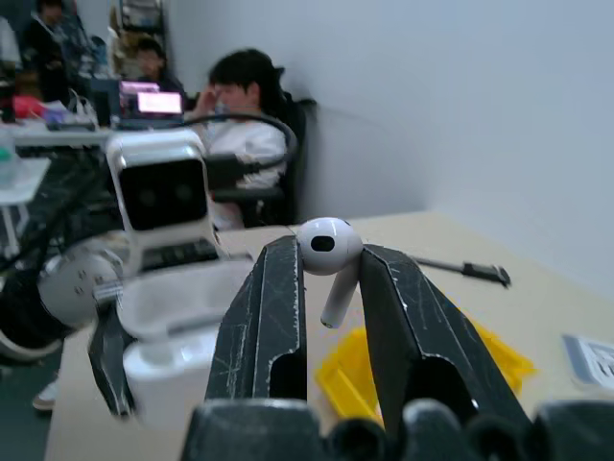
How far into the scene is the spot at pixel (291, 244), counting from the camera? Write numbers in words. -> Nine centimetres
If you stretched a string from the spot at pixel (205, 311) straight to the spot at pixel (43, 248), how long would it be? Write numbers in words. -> Nineteen centimetres
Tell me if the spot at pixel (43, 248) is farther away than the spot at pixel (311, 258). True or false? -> True
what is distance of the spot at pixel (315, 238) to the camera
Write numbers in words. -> Ten centimetres
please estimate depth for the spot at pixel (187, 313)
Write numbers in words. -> Thirteen centimetres
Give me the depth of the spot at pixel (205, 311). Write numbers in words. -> Thirteen centimetres
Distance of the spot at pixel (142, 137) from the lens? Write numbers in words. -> Eighteen centimetres
